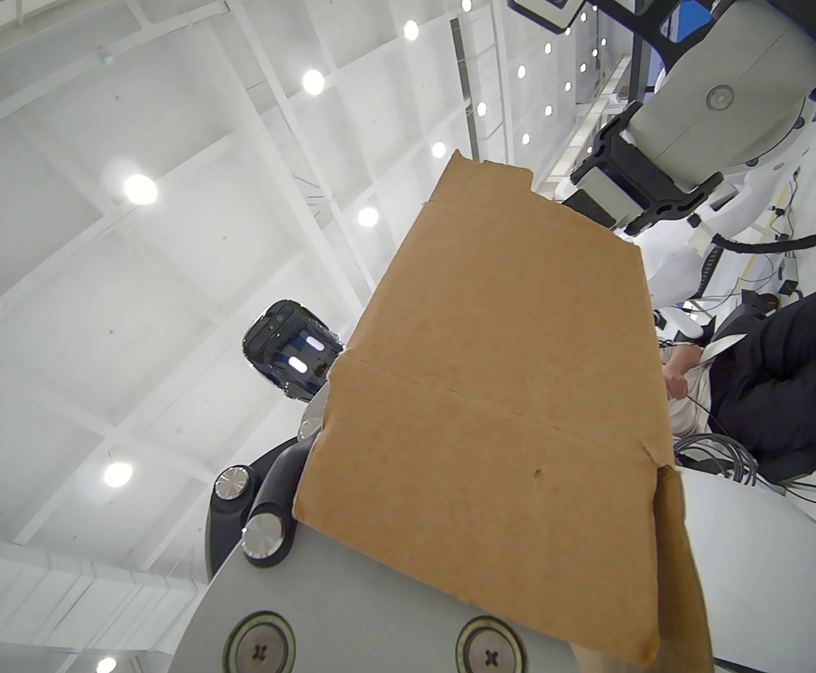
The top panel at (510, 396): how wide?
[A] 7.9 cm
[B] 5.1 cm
[A]
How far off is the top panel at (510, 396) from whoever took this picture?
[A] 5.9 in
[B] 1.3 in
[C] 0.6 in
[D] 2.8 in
[D]
